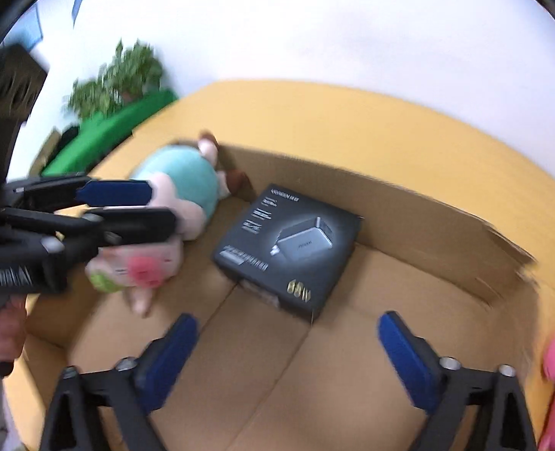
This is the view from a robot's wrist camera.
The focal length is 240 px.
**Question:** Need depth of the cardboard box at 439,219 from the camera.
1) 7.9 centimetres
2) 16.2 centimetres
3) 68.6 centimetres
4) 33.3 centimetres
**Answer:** 2

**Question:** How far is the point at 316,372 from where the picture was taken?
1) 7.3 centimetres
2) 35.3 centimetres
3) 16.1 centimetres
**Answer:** 3

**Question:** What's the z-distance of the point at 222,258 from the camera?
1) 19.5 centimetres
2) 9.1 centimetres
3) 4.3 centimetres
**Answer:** 1

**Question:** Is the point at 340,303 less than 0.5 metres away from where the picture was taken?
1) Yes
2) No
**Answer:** 1

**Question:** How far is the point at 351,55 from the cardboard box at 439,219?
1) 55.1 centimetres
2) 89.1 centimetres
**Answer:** 1

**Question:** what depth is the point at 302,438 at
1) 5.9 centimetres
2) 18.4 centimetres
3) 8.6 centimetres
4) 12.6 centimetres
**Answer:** 4

